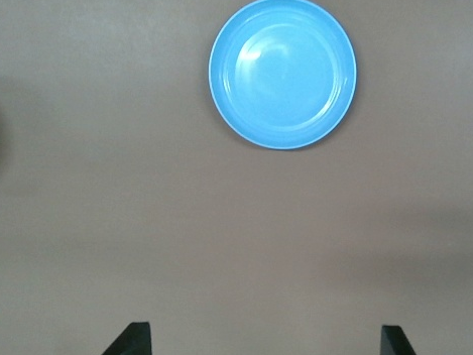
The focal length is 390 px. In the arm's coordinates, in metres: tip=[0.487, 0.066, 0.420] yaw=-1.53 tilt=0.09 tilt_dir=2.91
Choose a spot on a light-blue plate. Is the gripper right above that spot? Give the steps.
Light-blue plate: pixel (282, 60)
Where the gripper would land: (291, 172)
Error right in the picture ≈ -0.010 m
Error up in the picture ≈ 0.159 m
Picture right, in the arm's axes = (cos(yaw), sin(yaw)) = (cos(-1.53), sin(-1.53)) = (0.041, -0.999)
Picture up, in the arm's axes = (-sin(yaw), cos(yaw)) = (0.999, 0.041)
Move = error right × picture right + error up × picture up = -0.010 × (0.041, -0.999) + 0.159 × (0.999, 0.041) = (0.158, 0.017) m
Goal = tip + move = (0.487, 0.066) + (0.158, 0.017) = (0.645, 0.083) m
Distance to move = √(0.158² + 0.017²) = 0.159 m
Lined up (within 0.02 m)? 0.159 ≥ 0.02, so no
